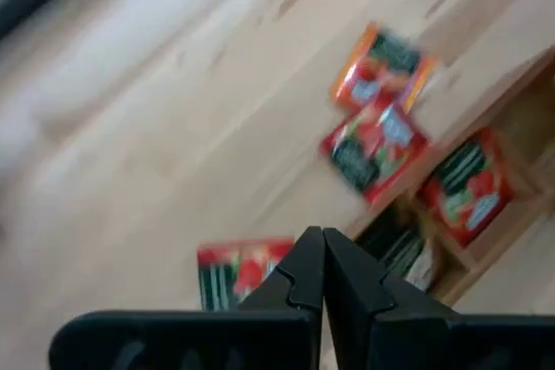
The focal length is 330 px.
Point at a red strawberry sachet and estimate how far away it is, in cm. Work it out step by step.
Pixel: (375, 143)
Edge pixels: (343, 174), (407, 115)
Size in the image = sqrt((407 - 343)^2 + (174 - 115)^2) = 87 px
Actual size: about 7.4 cm
Distance = focal length * actual size / size in the image = 330 * 7.4 / 87 = 28.1 cm
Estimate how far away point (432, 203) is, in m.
0.23
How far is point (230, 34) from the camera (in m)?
0.28
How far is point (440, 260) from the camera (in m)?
0.23
